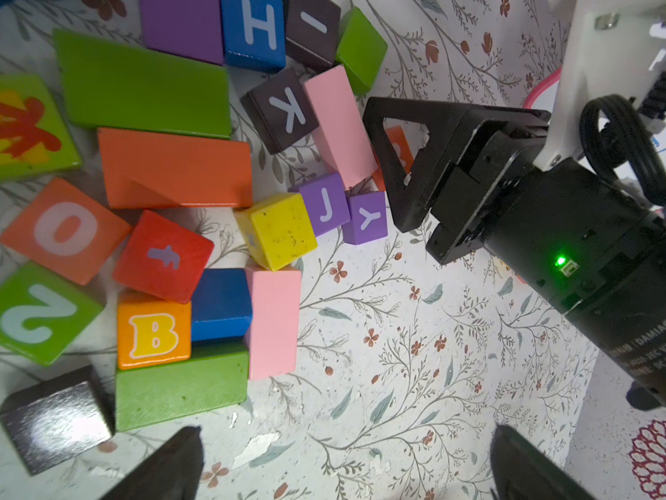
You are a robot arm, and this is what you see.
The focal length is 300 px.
**In terms of width, is the green bar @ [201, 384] smaller than 6 centimetres? Reply YES or NO.**
YES.

**Given that the long pink block @ [340, 137] won't move, must the green bar go left or right to reach it?**
Right.

**Is the long pink block @ [340, 137] wider than 2 centimetres across? Reply YES or NO.**
YES.

